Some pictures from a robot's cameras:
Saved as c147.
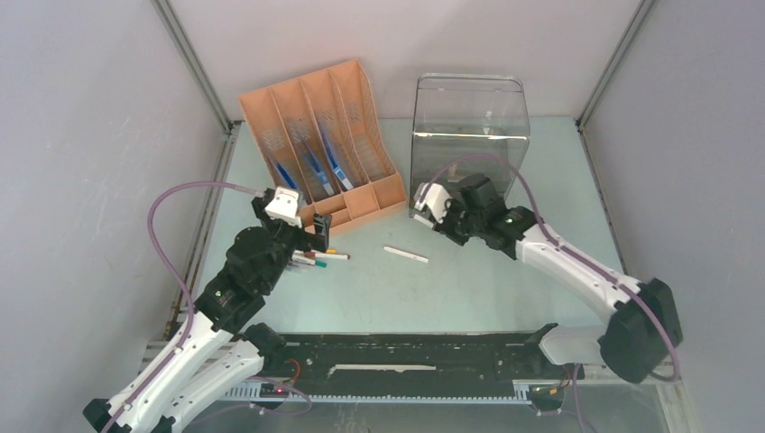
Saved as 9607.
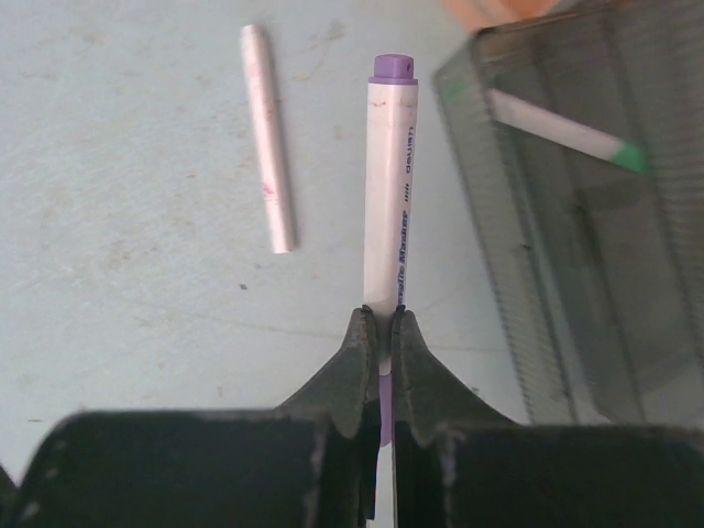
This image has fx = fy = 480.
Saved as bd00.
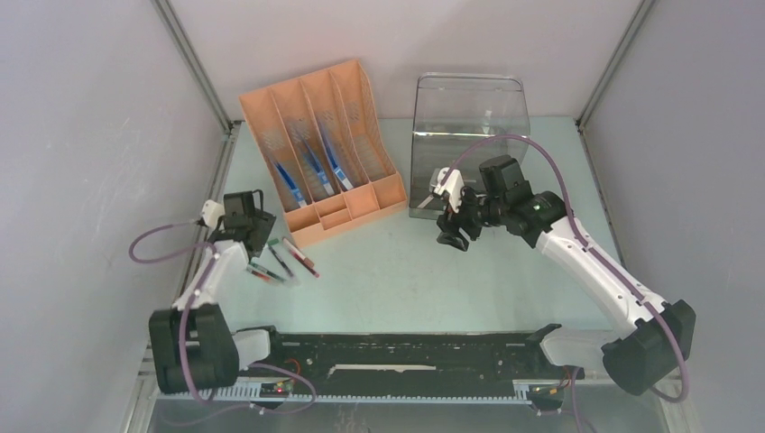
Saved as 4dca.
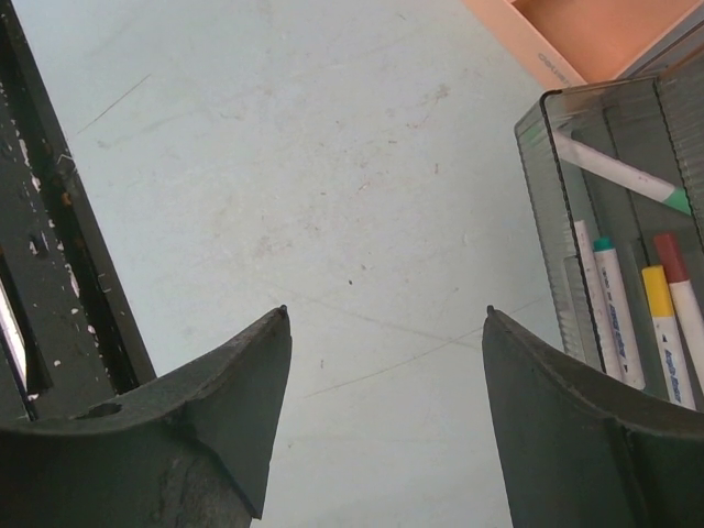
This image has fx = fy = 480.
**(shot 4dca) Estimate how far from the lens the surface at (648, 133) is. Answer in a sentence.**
Its depth is about 25.3 cm.

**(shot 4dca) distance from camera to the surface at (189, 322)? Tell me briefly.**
About 35.1 cm.

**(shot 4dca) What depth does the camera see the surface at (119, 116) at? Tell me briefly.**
Roughly 35.4 cm from the viewpoint.

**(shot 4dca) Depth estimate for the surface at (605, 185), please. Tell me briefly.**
About 29.6 cm.

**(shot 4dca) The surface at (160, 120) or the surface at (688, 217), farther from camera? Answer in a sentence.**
The surface at (160, 120) is the farther one.

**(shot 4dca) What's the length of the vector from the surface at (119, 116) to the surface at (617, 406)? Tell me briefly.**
37.4 cm or so.

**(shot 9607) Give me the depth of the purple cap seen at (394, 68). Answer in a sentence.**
The depth is 11.6 cm.

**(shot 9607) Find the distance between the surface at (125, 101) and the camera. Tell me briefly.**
Maybe 25.8 cm.

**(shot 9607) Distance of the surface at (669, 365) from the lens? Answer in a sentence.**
The camera is 23.8 cm from the surface at (669, 365).

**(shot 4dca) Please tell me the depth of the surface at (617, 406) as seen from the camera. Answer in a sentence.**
The depth is 7.2 cm.

